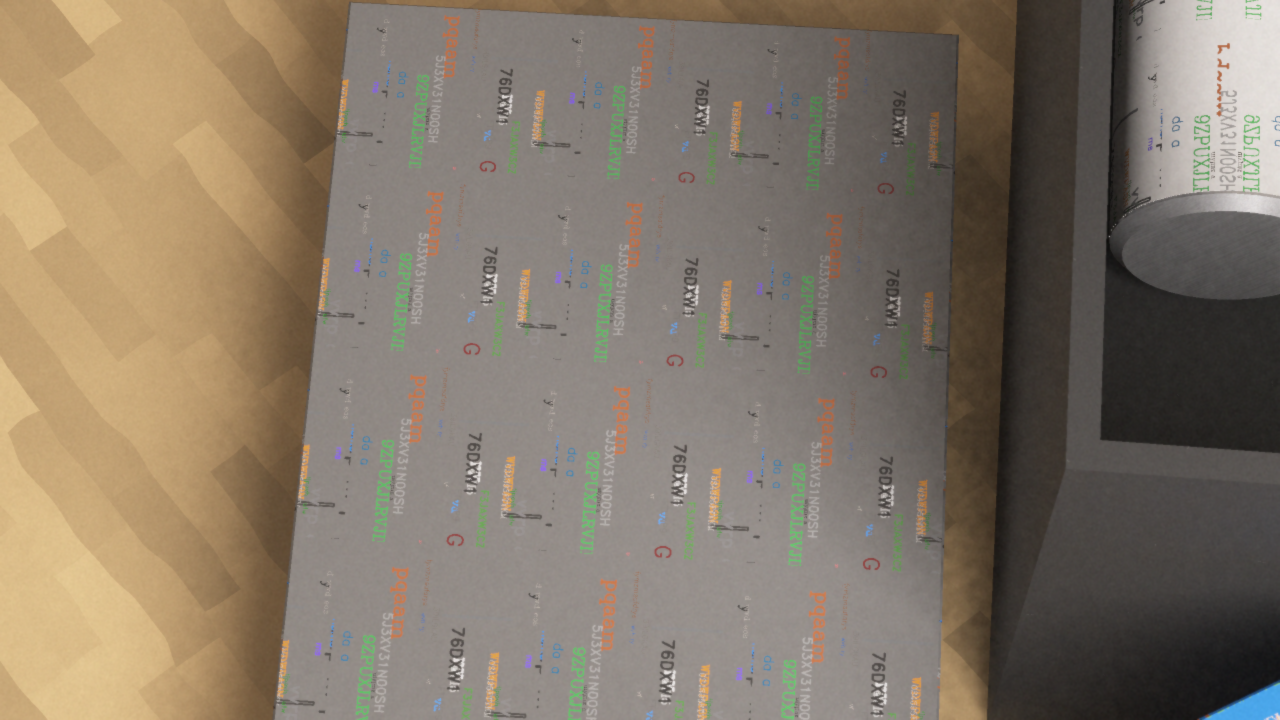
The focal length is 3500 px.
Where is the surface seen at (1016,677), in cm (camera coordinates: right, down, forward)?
(11.2, 9.4, 104.2)

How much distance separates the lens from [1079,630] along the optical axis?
999 mm

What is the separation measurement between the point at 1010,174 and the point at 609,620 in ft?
0.737

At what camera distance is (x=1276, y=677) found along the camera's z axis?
1.023 metres

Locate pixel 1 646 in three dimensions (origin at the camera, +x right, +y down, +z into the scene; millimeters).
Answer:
(-200, 90, 1098)

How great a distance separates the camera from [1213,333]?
113.6cm

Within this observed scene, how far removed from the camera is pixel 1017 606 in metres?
1.003

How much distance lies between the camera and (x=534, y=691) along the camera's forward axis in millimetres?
1033

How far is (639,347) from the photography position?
1.076 meters

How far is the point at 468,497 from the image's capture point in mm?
1057

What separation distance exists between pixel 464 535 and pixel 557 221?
10.8 cm

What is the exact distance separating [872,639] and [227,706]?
0.205 m

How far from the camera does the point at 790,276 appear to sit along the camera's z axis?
108.6 cm

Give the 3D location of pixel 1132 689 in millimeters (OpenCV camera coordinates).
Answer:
(147, 98, 1044)

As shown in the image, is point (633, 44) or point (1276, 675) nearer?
point (1276, 675)

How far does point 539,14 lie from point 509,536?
0.178m

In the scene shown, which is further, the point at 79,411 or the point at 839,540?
the point at 79,411

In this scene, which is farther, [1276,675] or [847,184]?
[847,184]

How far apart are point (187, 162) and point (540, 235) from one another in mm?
142

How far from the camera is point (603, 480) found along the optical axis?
3.475ft

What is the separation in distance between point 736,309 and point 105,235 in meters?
0.220
